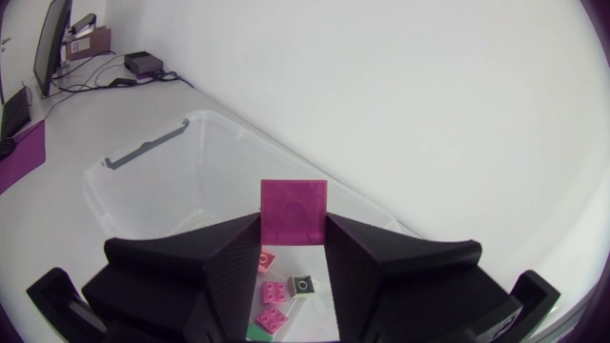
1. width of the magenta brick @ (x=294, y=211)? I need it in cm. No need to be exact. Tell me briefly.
Maybe 3 cm.
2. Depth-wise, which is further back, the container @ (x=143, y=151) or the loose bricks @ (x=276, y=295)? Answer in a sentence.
The loose bricks are deeper.
